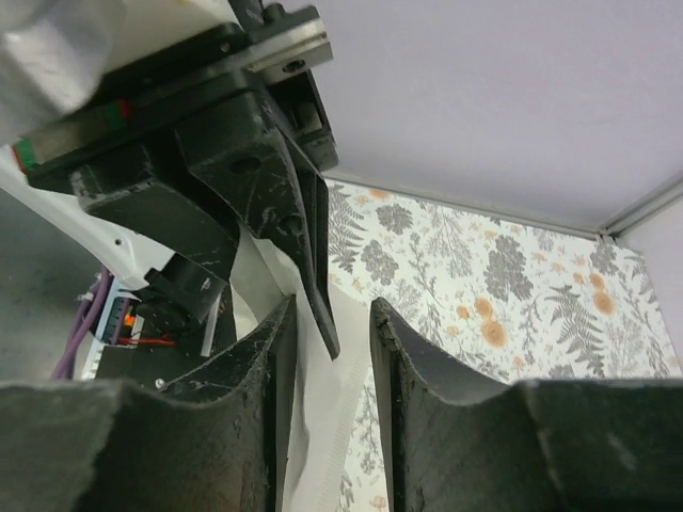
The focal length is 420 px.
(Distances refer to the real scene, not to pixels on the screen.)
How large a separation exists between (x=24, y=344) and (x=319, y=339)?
43.5cm

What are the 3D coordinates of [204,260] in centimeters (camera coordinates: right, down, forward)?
(-4.4, 0.1, 13.6)

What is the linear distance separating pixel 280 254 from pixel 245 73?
6.0 centimetres

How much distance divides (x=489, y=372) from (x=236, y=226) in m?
0.54

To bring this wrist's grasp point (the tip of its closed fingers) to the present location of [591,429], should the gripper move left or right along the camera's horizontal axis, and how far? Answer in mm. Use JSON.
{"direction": "right", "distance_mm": 21}

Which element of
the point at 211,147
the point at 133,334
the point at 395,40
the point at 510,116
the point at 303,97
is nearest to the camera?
the point at 211,147

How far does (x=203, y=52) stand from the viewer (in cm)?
9.6

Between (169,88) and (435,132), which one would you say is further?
(435,132)

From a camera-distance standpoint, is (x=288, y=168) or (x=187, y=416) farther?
(x=288, y=168)

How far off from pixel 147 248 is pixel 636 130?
0.70m

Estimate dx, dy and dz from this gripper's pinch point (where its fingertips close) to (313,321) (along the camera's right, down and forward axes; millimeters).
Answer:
(-8, 7, 14)

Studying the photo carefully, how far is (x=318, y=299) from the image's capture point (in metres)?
0.16

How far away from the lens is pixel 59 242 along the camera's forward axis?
1.663ft

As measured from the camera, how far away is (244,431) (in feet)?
0.20

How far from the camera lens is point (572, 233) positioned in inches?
31.14

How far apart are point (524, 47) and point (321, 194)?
47.4 cm

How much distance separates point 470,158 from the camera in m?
0.69

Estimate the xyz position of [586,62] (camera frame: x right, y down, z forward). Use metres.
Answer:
(0.320, -0.253, 0.536)

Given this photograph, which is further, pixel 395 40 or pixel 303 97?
pixel 395 40

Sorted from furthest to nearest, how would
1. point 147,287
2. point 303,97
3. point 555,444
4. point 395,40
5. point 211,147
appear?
point 395,40, point 147,287, point 303,97, point 211,147, point 555,444

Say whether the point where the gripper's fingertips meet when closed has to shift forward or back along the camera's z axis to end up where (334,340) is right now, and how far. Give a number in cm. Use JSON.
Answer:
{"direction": "forward", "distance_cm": 2.6}

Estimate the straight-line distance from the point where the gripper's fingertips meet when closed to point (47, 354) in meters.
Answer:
0.44

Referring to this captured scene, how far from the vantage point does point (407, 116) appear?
62.4 centimetres

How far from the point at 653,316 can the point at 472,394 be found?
0.84 m

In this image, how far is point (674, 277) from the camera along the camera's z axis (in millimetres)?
720

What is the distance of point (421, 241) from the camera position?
26.02 inches

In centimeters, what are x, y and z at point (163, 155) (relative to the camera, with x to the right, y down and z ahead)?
(-4.4, -2.6, 10.5)
